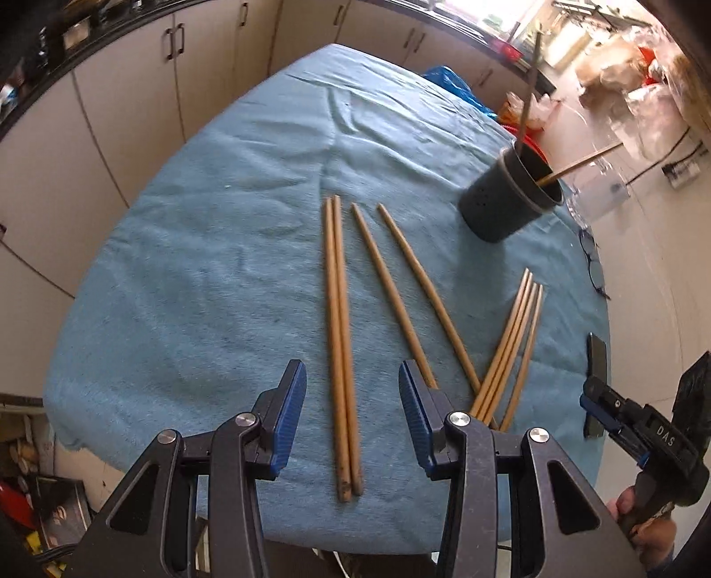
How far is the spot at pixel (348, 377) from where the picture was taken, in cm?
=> 18.0
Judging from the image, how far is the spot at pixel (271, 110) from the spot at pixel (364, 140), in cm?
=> 11.6
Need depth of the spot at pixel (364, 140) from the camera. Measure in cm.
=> 27.7
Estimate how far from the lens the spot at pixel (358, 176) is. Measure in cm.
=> 25.4
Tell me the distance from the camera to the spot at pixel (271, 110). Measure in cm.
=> 25.3
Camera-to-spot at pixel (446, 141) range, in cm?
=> 33.5
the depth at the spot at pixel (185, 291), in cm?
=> 16.9
